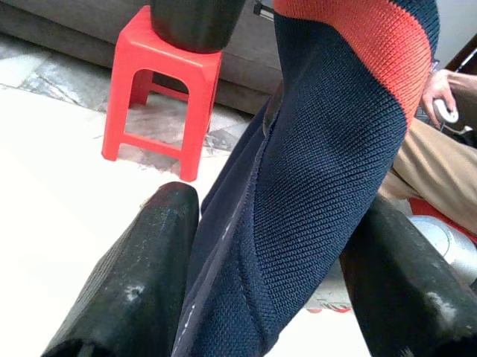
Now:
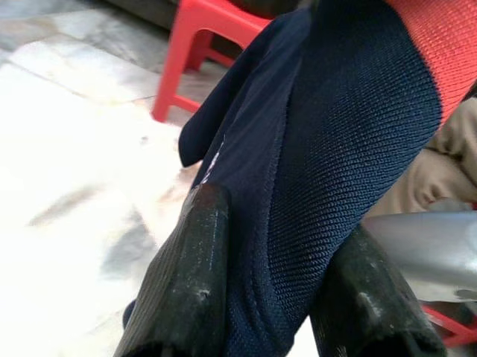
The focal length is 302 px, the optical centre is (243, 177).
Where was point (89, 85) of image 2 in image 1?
[30, 133]
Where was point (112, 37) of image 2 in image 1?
[51, 81]
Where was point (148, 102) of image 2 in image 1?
[96, 142]
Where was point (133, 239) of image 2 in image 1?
hidden
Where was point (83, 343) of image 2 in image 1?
out of view
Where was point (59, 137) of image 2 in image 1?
[1, 191]
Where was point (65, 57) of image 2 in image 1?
[0, 106]
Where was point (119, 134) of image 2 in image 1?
[69, 179]
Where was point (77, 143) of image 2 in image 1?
[22, 194]
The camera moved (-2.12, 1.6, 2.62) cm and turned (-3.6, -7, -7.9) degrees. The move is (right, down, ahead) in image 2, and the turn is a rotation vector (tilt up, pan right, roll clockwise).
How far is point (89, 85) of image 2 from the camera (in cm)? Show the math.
In image 1: (30, 133)
Lens distortion: small
Corrected for the turn = (30, 133) rotated by (3.6, 7, 7.9) degrees = (87, 92)
Shift in y = 92 - 85 = 7 px, too small to triangulate
Depth ≈ 102.1 cm
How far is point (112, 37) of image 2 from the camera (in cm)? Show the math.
In image 1: (51, 81)
Lens distortion: small
Corrected for the turn = (51, 81) rotated by (3.6, 7, 7.9) degrees = (111, 44)
Shift in y = 44 - 37 = 7 px, too small to triangulate
Depth ≈ 118.8 cm
